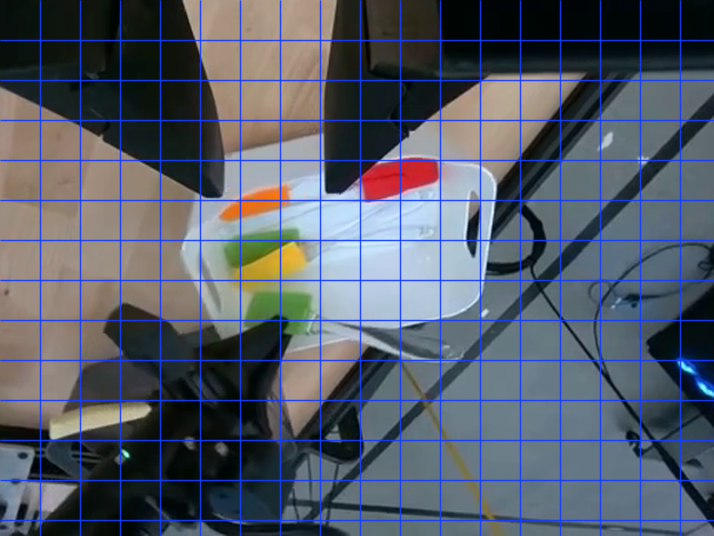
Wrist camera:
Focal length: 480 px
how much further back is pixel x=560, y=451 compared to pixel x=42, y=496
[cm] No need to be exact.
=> 225 cm
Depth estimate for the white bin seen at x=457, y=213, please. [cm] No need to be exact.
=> 38 cm
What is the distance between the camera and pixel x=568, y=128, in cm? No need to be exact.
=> 37 cm
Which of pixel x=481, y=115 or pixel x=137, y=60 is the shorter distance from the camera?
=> Pixel x=137, y=60
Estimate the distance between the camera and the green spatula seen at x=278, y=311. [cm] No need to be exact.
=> 37 cm
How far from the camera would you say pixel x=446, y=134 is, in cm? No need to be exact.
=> 37 cm
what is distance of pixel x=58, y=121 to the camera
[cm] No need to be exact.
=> 30 cm
